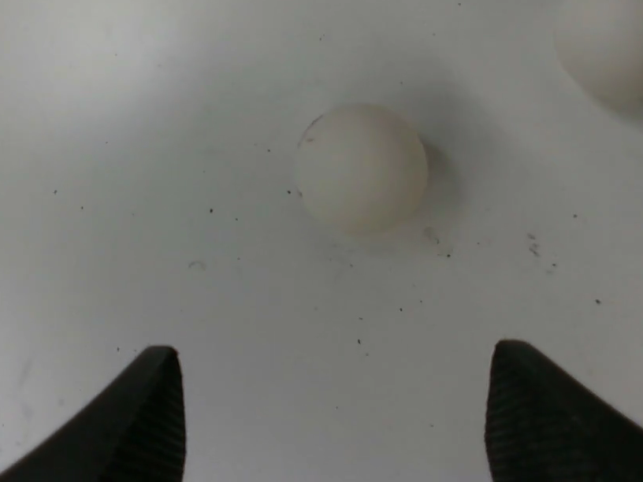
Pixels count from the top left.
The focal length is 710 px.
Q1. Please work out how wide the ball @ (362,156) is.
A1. 4.2 cm

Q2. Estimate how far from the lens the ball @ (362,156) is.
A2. 21.3 cm

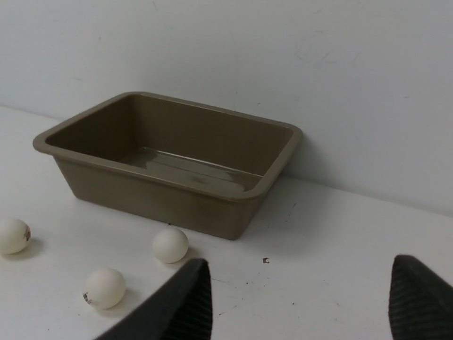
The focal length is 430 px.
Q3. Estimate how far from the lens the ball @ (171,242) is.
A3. 49.7 cm

